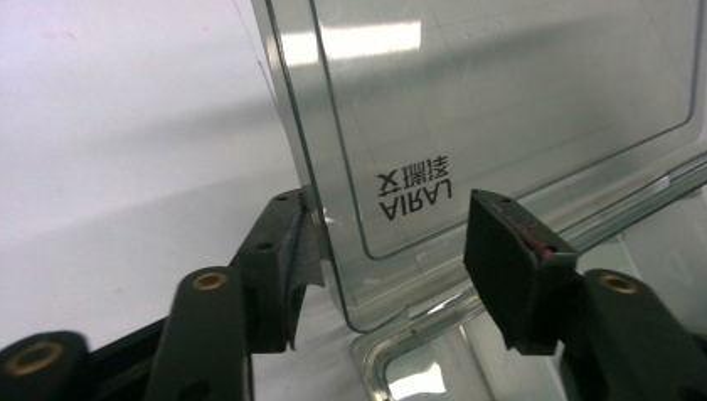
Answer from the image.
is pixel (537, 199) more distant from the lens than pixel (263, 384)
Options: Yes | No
Yes
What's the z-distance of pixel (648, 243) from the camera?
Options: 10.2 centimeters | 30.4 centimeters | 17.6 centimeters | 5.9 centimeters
17.6 centimeters
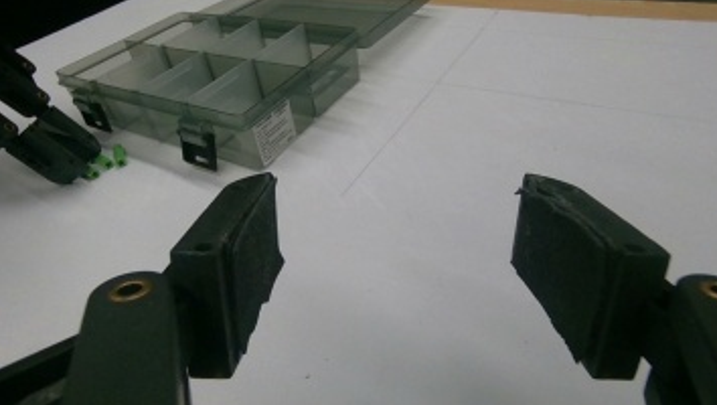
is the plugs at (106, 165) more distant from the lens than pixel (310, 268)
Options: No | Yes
Yes
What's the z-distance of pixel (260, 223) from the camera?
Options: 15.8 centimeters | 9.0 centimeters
9.0 centimeters
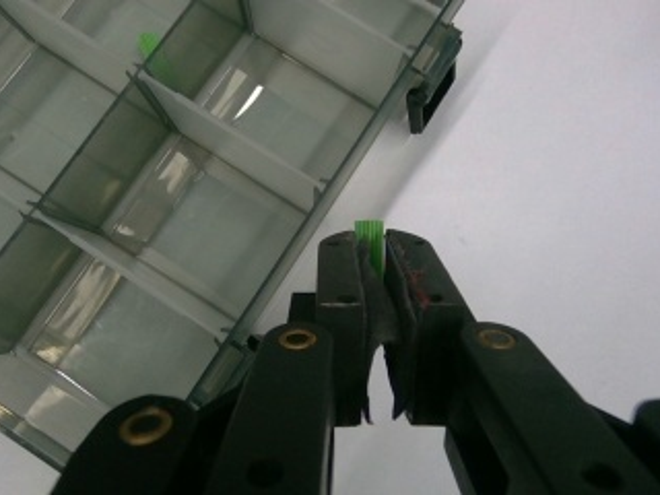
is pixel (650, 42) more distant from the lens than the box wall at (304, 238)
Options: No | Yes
Yes
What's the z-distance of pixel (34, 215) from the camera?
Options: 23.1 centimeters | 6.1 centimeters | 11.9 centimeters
11.9 centimeters
